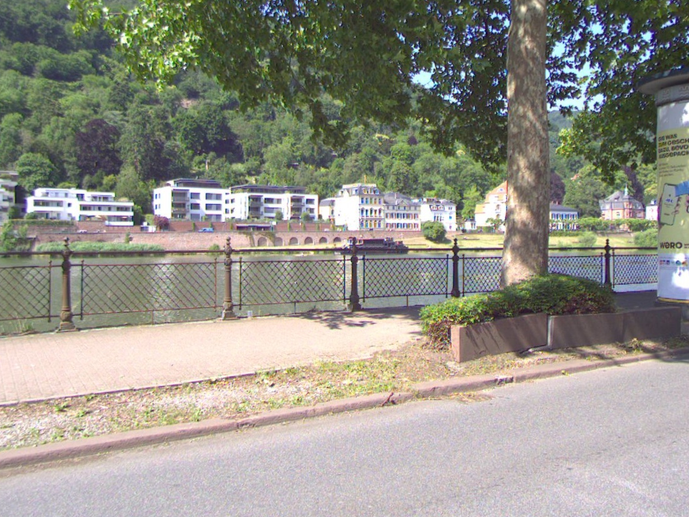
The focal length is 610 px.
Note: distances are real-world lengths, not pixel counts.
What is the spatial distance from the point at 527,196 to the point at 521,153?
23.5 inches

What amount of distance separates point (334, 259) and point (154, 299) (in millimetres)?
3324

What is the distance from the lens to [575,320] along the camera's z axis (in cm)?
841

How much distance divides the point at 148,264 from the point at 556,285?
585 cm

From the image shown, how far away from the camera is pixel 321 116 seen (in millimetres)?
10307

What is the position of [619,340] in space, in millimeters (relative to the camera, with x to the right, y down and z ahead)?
(3760, 1073, 8690)

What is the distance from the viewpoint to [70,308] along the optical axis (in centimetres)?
882

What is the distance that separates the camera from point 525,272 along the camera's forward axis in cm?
896

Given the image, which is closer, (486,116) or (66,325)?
(66,325)

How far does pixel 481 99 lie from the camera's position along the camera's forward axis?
56.9ft

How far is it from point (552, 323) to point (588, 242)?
25.7 feet

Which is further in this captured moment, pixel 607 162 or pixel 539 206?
pixel 607 162

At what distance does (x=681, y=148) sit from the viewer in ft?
36.3

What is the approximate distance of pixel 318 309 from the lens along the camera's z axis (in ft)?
35.5

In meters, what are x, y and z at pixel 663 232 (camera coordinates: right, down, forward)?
(5.76, -0.47, 11.42)

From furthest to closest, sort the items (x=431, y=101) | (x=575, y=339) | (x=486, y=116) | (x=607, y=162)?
(x=607, y=162) → (x=431, y=101) → (x=486, y=116) → (x=575, y=339)

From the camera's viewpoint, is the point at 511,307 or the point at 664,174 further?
the point at 664,174

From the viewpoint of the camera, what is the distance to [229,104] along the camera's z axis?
9321mm

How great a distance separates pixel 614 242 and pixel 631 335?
24.9 feet

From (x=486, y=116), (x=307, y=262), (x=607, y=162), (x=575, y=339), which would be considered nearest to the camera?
(x=575, y=339)

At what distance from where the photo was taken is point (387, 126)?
57.8 ft

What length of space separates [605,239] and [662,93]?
4.93 m

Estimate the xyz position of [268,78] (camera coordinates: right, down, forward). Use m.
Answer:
(-1.15, -2.59, 9.06)
